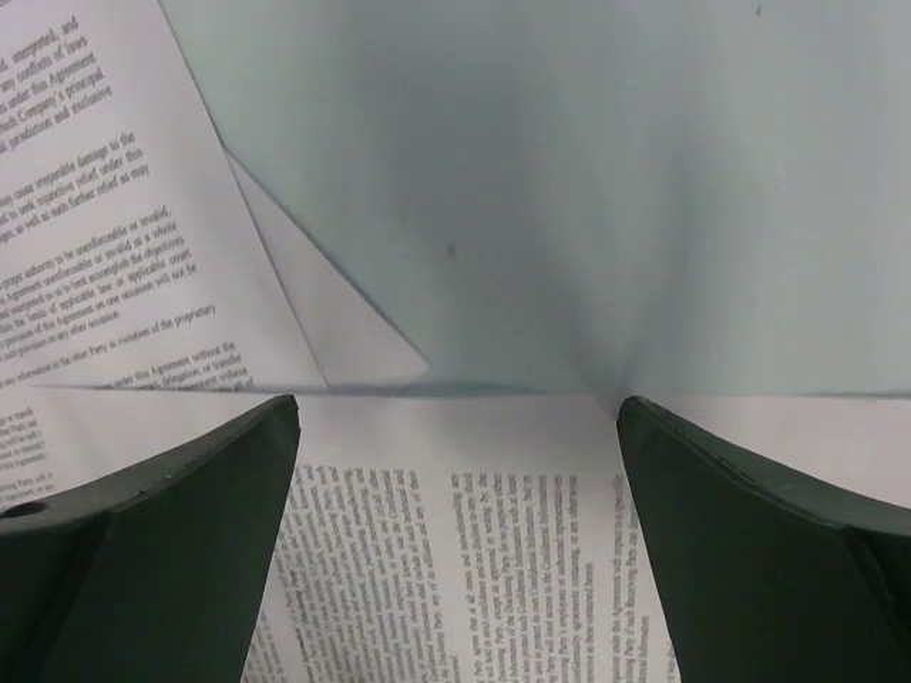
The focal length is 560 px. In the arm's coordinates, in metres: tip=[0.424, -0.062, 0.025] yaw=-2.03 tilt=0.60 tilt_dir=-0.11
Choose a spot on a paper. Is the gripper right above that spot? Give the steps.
Paper: at (137, 278)
Going straight down, the gripper lands at: (468, 382)
Error right in the picture ≈ -0.101 m
Error up in the picture ≈ 0.028 m
Picture right, in the arm's axes = (cos(yaw), sin(yaw)) = (cos(-2.03), sin(-2.03)) = (-0.443, -0.896)
Picture up, in the arm's axes = (-sin(yaw), cos(yaw)) = (0.896, -0.443)
Move = error right × picture right + error up × picture up = -0.101 × (-0.443, -0.896) + 0.028 × (0.896, -0.443) = (0.070, 0.078) m
New position = tip + move = (0.424, -0.062) + (0.070, 0.078) = (0.494, 0.016) m
Distance to move = √(0.070² + 0.078²) = 0.105 m
Lined up (within 0.02 m)? 0.105 ≥ 0.02, so no
